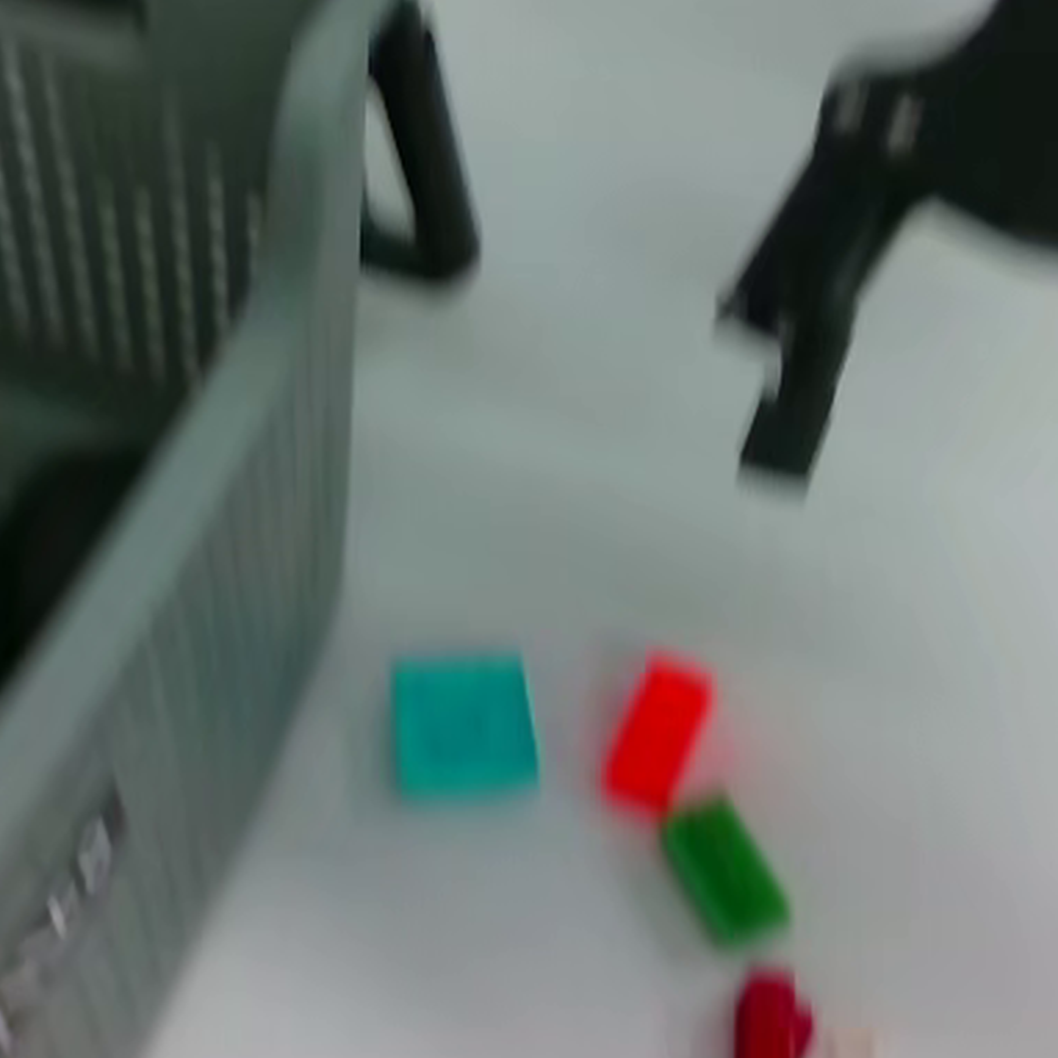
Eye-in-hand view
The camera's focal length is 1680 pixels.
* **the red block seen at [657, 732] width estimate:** 1.6 cm
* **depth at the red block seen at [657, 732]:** 38.2 cm
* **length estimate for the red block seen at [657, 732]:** 3.4 cm
